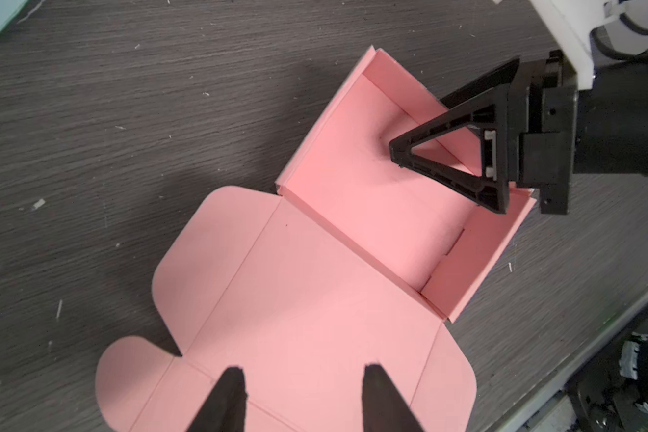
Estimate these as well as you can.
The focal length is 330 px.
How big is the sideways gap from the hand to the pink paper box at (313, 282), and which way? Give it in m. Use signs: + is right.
0.009
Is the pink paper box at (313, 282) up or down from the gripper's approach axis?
down
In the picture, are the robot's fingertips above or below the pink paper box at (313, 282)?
below
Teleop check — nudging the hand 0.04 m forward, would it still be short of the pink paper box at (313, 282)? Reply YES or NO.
YES
